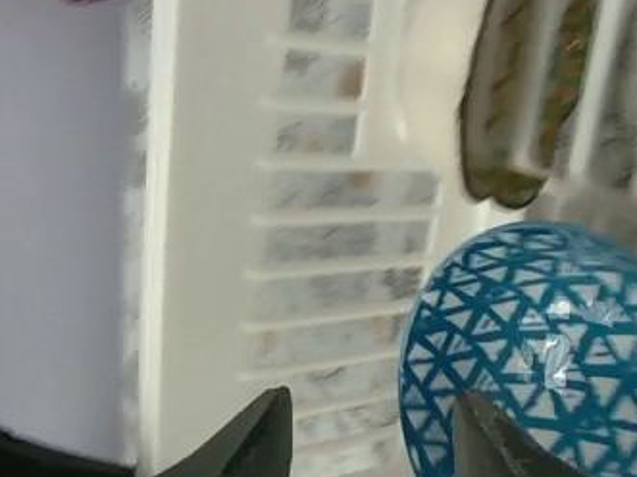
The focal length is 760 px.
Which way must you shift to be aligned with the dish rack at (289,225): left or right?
left

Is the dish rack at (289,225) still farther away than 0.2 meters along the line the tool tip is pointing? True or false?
false

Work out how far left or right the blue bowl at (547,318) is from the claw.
right 0.048 meters

